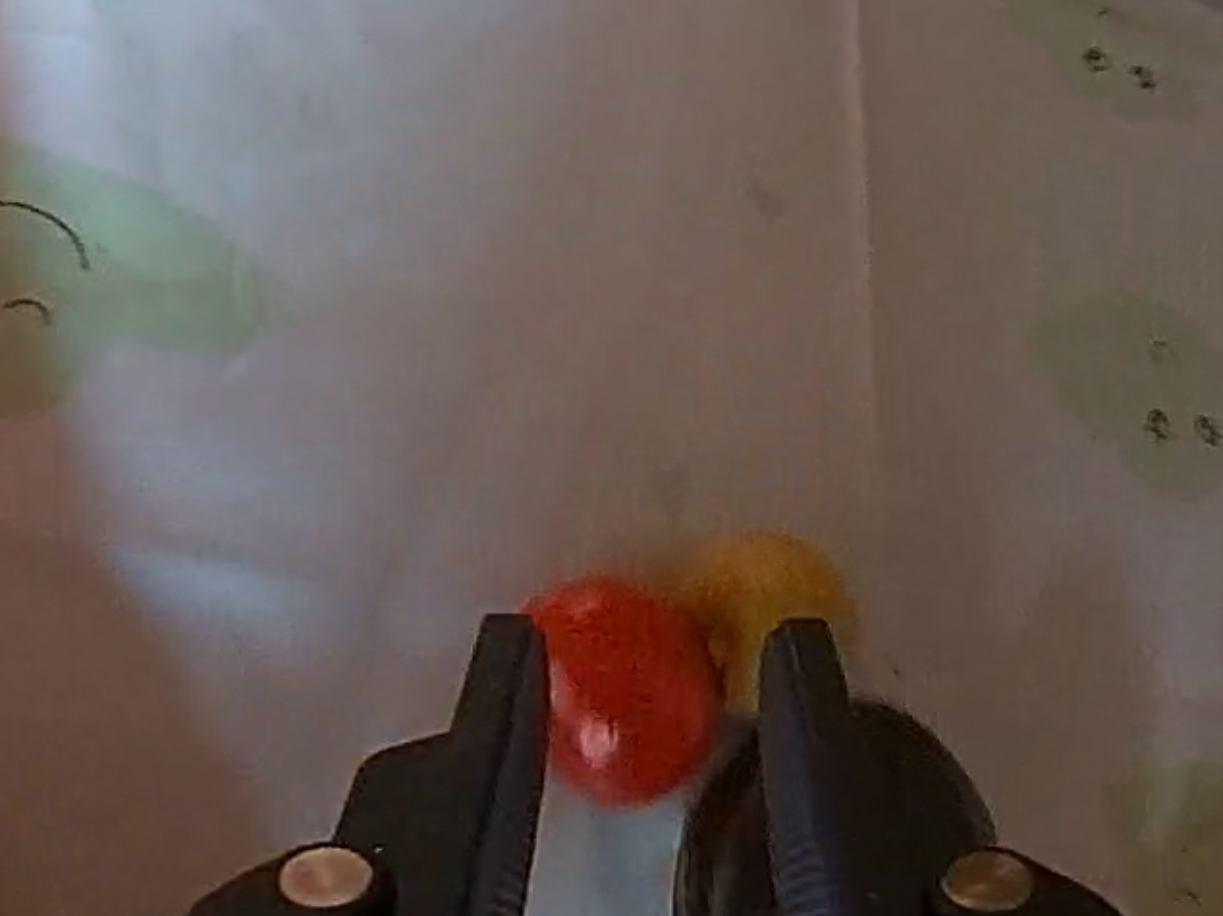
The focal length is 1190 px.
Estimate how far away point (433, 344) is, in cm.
18.0
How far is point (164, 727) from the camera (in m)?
0.143
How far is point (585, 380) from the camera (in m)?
0.187
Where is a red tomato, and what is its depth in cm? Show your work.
Position in the image: (629, 677)
Edge pixels: (610, 579), (645, 802)
Size in the image = sqrt((645 - 610)^2 + (802 - 579)^2) = 226 px
Physical size: about 3.0 cm
Depth = focal length * physical size / size in the image = 1190 * 3.0 / 226 = 15.8 cm
